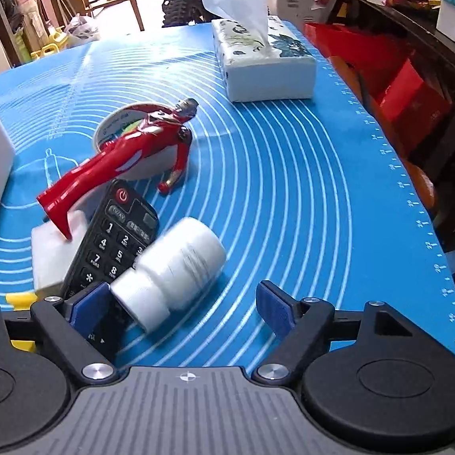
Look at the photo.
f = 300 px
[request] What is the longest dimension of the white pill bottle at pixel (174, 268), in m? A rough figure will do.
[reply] 0.06 m
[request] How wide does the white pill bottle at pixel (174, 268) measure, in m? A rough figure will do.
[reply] 0.04 m
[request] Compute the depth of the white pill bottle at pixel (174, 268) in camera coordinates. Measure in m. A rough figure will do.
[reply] 0.16 m
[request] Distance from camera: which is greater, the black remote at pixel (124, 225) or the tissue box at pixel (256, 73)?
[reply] the tissue box
